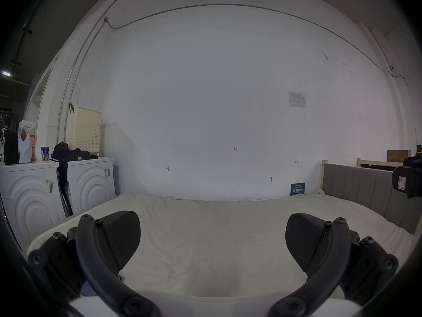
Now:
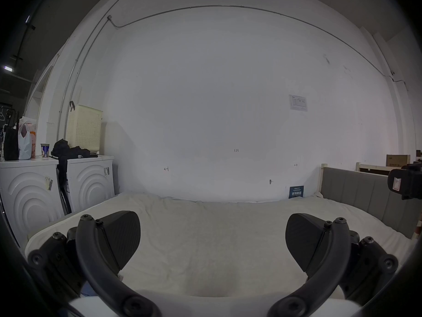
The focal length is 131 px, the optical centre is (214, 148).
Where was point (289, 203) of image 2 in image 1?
[290, 201]
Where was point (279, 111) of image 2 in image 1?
[278, 109]
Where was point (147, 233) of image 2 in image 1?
[148, 234]
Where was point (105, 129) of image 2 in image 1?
[105, 131]
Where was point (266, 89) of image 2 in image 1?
[265, 86]
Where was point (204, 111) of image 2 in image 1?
[203, 110]
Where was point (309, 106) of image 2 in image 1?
[308, 102]
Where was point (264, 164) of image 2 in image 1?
[265, 161]
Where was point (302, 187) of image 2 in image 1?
[303, 184]
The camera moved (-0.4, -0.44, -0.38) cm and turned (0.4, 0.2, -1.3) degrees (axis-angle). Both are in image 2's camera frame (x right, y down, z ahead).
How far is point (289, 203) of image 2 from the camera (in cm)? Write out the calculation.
Same point in image 1: (290, 201)
Lens distortion: too large to triangulate
Estimated depth ≈ 97.1 cm
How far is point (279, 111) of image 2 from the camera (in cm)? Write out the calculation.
Same point in image 1: (278, 109)
Lens distortion: too large to triangulate
Estimated depth ≈ 115.3 cm
